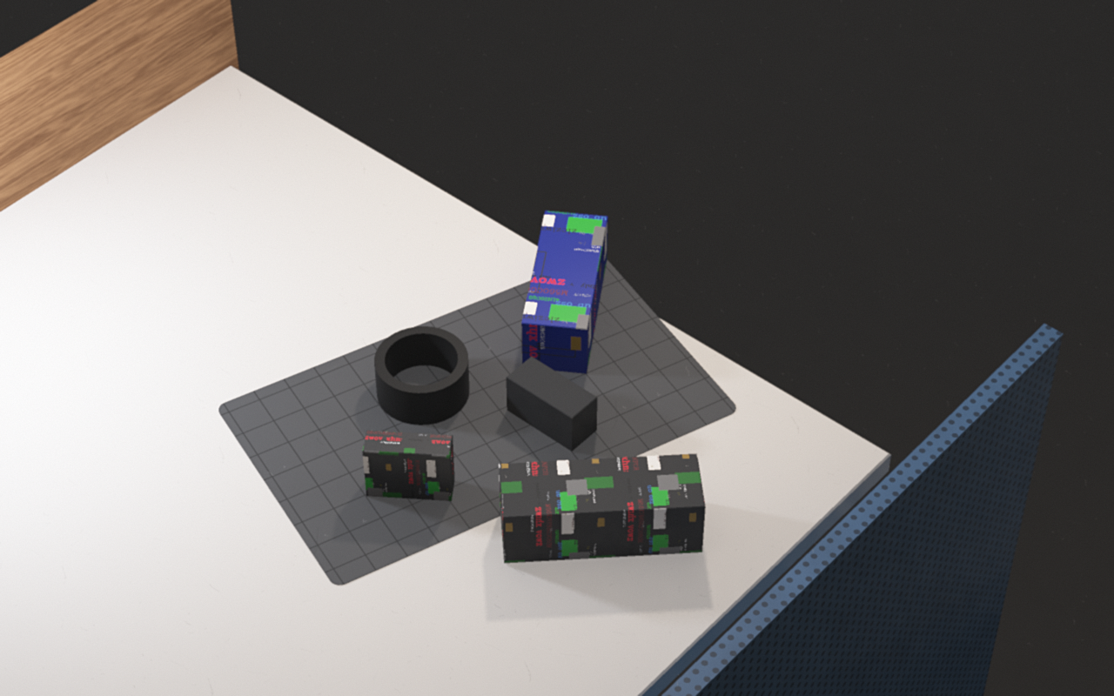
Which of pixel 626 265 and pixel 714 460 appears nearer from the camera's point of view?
pixel 714 460

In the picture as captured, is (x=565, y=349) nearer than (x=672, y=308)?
Yes

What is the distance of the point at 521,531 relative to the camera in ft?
7.16

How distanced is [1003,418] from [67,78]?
1.14m

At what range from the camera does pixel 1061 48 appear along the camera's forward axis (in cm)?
398.7

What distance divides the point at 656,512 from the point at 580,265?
35.2 cm

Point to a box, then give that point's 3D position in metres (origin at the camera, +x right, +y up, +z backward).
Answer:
[565,291], at (0.009, 0.060, -2.390)

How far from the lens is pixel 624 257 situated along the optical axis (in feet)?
11.82

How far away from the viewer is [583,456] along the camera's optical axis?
2.31 m

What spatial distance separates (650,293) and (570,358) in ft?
3.85

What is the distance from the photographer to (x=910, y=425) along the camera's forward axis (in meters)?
3.34

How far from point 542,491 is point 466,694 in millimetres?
214

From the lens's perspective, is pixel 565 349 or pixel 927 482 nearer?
pixel 927 482

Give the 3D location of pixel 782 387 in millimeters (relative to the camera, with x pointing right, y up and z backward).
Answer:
(338, -59, -3400)

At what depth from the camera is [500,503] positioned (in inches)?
87.17

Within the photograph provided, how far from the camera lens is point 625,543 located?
7.233ft

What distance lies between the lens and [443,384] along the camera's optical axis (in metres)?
2.32

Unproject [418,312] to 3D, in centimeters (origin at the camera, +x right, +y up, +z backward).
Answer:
(-15.1, 3.8, -246.5)
